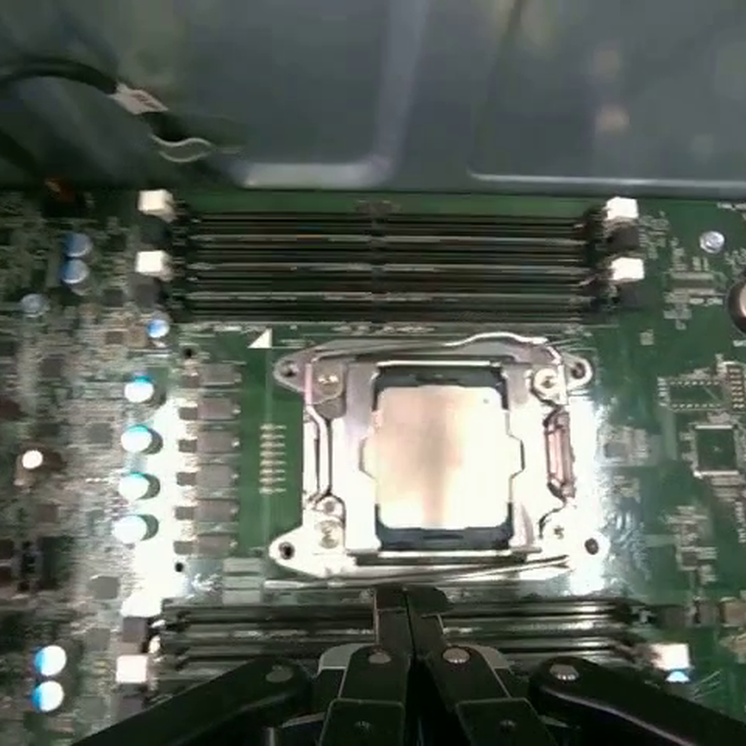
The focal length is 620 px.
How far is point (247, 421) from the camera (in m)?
0.193
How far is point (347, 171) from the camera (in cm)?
20.5
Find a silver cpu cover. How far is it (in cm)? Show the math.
Pixel: (439, 459)
Opposite edges: (305, 455), (571, 455)
Apparent size = 571 − 305 = 266 px
True size ≈ 8.2 cm
Depth = focal length × true size / apparent size = 620 × 8.2 / 266 = 19.1 cm
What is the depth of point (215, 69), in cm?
15.9
